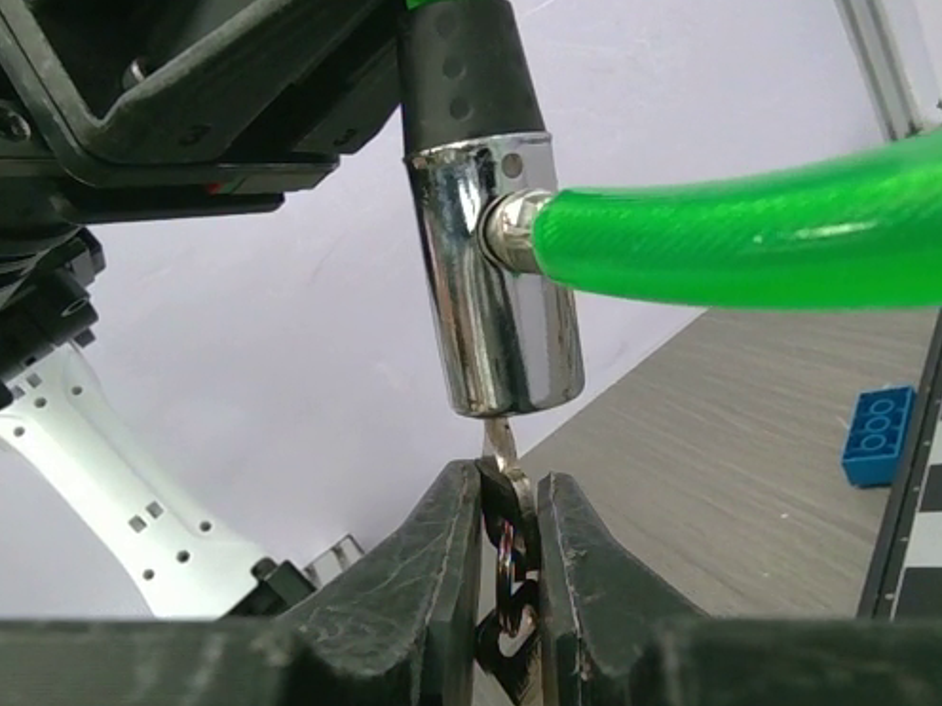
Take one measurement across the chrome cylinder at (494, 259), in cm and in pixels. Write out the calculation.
Actual span ≈ 3.8 cm
Endpoints: (476, 139), (517, 413)
Span in pixels = √((517 - 476)² + (413 - 139)²) = 277 px
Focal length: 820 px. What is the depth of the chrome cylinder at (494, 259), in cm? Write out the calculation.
Distance = focal length × actual span / span in pixels = 820 × 3.8 / 277 = 11.2 cm
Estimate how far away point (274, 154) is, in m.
0.14
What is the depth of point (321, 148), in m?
0.15
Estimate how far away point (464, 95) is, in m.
0.11
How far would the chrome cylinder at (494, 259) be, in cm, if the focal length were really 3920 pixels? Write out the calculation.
Distance = focal length × actual span / span in pixels = 3920 × 3.8 / 277 = 53.8 cm
